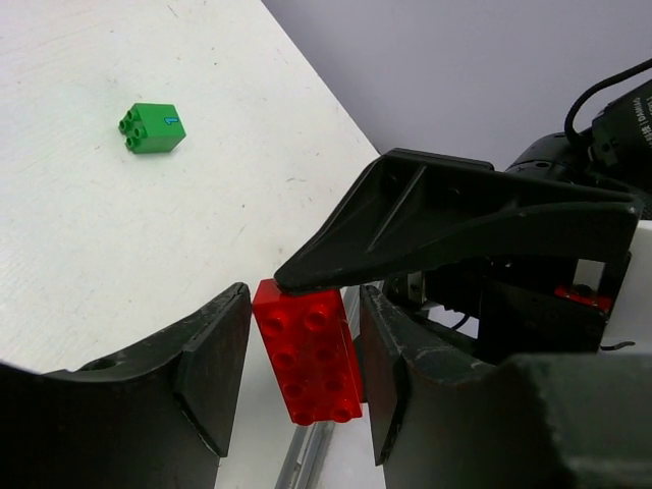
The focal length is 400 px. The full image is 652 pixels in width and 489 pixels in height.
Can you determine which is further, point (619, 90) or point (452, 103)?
point (452, 103)

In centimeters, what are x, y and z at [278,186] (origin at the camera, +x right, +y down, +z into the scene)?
(-4.8, -7.4, 48.2)

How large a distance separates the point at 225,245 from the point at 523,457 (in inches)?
14.79

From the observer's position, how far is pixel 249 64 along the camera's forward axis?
20.46 inches

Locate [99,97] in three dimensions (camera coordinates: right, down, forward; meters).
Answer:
(-0.192, -0.133, 0.348)

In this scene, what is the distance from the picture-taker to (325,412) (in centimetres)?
16.8

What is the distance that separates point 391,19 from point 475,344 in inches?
22.61

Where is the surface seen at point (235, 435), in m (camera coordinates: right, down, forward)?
(-0.070, 0.159, 0.337)

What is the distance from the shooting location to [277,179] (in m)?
0.485

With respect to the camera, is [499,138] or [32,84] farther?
[499,138]

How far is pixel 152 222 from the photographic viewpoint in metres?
0.346

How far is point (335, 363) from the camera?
15.7 centimetres

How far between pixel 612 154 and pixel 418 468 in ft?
0.635

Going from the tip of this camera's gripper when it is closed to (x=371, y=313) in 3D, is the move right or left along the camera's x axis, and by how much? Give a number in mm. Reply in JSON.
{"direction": "right", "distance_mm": 21}

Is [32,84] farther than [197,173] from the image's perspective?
No

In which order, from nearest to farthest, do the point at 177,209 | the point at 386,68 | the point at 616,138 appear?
the point at 616,138 < the point at 177,209 < the point at 386,68

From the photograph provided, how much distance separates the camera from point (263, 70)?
1.767ft

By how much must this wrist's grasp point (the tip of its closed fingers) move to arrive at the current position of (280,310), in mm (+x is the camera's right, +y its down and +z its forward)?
(-9, 6, 1)

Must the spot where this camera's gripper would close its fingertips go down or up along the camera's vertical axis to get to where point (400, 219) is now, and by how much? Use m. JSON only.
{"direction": "up", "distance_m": 0.028}

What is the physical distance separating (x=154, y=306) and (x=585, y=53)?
2.150 ft

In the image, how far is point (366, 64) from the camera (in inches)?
26.21

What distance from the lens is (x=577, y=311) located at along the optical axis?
16.4cm

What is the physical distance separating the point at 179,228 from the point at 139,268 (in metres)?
0.056

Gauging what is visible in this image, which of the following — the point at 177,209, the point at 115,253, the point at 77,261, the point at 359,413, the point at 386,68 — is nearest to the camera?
the point at 359,413

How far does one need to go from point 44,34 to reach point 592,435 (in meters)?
0.434

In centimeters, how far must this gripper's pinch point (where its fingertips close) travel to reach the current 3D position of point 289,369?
3.3

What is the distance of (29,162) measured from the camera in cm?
28.9
